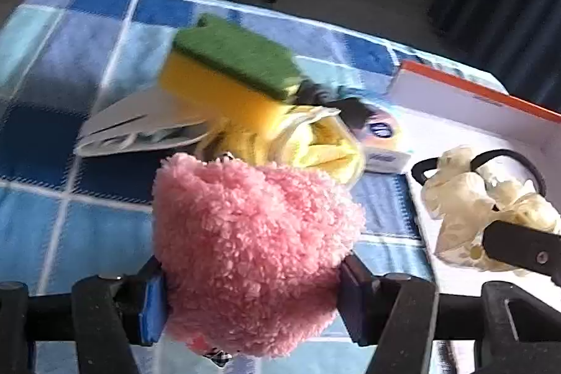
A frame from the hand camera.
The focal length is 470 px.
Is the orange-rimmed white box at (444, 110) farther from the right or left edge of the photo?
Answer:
Left
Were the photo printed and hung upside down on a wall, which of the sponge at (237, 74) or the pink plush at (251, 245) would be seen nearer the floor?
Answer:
The sponge
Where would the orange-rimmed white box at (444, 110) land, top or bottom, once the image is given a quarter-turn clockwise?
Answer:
Bottom
